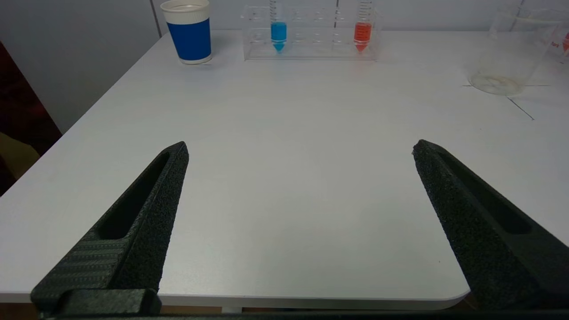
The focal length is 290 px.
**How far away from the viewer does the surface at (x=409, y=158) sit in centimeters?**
31.5

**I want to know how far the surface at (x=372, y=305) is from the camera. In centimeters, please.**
20.7

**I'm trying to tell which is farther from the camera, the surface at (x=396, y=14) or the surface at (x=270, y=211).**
surface at (x=396, y=14)

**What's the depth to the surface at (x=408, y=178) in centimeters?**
29.3

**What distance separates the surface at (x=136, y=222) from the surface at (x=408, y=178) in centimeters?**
27.3

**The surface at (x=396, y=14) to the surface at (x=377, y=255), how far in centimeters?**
59.9

